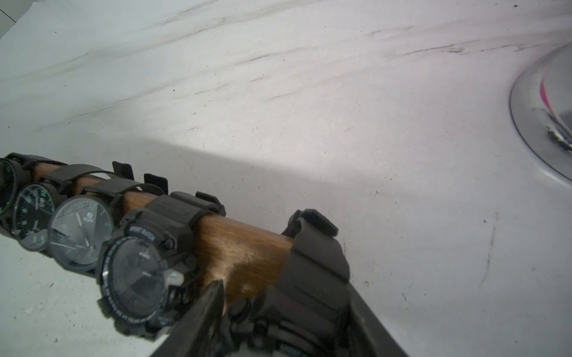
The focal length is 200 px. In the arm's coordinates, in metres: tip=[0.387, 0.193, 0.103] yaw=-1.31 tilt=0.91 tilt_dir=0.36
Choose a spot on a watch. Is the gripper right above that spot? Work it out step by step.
Watch: at (147, 273)
Where the gripper would land: (278, 292)
Error right in the image ≈ -0.062 m
Error up in the image ≈ 0.006 m
Image right, in the arm's axes = (cos(yaw), sin(yaw)) = (cos(-1.31), sin(-1.31)) = (0.258, -0.966)
Image up, in the arm's axes = (-sin(yaw), cos(yaw)) = (0.966, 0.258)
Move = error right × image right + error up × image up = -0.062 × (0.258, -0.966) + 0.006 × (0.966, 0.258) = (-0.010, 0.061) m
New position = tip + move = (0.387, 0.193) + (-0.010, 0.061) = (0.377, 0.254) m
Length of the move = √((-0.010)² + 0.061²) = 0.062 m
Lined up (within 0.02 m)? 0.062 ≥ 0.02, so no
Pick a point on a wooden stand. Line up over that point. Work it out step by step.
Wooden stand: at (241, 253)
Where the gripper would land: (278, 292)
Error right in the image ≈ -0.020 m
Error up in the image ≈ 0.016 m
Image right, in the arm's axes = (cos(yaw), sin(yaw)) = (cos(-1.31), sin(-1.31)) = (0.258, -0.966)
Image up, in the arm's axes = (-sin(yaw), cos(yaw)) = (0.966, 0.258)
Move = error right × image right + error up × image up = -0.020 × (0.258, -0.966) + 0.016 × (0.966, 0.258) = (0.010, 0.023) m
New position = tip + move = (0.387, 0.193) + (0.010, 0.023) = (0.397, 0.216) m
Length of the move = √(0.010² + 0.023²) = 0.025 m
Lined up before the move (within 0.02 m)? 0.025 ≥ 0.02, so no
